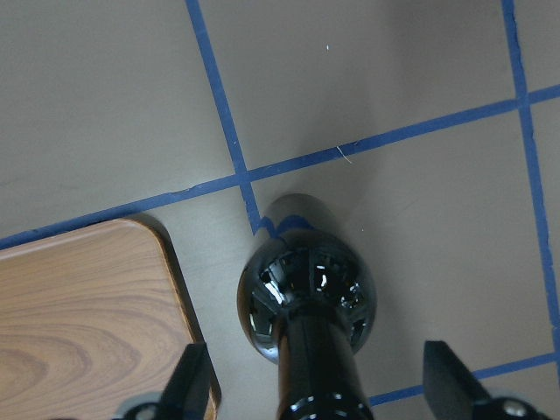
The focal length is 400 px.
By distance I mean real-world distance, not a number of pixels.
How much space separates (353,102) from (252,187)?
0.362 ft

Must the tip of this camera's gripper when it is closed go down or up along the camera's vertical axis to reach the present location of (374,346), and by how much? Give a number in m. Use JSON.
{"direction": "down", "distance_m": 0.071}

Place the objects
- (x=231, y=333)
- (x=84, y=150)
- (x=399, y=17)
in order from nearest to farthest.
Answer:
(x=399, y=17), (x=84, y=150), (x=231, y=333)

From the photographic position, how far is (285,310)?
0.628ft

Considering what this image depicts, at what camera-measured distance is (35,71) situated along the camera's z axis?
0.332 meters

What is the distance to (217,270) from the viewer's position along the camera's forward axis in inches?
14.37

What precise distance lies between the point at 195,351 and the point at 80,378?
313 mm

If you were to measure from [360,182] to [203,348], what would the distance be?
23.5cm

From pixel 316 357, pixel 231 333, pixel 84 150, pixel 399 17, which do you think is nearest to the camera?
pixel 316 357

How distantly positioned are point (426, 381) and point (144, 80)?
0.301m

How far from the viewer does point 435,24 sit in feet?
1.059

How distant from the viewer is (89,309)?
0.372 meters

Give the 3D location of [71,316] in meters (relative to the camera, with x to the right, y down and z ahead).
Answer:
(-0.197, 0.099, 0.373)

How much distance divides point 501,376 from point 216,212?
311 mm

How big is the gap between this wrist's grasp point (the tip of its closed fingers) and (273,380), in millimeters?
251

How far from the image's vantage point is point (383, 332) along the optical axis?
376 mm

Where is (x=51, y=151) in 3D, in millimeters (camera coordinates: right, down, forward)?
(-199, -49, 345)

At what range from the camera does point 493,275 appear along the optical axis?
36.5 cm

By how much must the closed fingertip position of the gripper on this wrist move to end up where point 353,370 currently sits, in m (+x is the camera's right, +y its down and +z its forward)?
(0.013, 0.000, -0.013)

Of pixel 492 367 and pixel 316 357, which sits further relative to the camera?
pixel 492 367

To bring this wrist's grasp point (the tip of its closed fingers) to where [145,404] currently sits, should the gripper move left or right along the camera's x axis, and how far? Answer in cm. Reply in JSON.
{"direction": "left", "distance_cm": 4.9}

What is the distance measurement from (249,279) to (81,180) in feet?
0.711

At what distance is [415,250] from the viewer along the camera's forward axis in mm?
360

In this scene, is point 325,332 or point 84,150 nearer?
point 325,332

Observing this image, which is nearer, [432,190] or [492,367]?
[432,190]

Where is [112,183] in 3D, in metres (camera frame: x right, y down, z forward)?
(-0.148, -0.022, 0.350)

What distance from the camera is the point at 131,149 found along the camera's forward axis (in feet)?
1.128
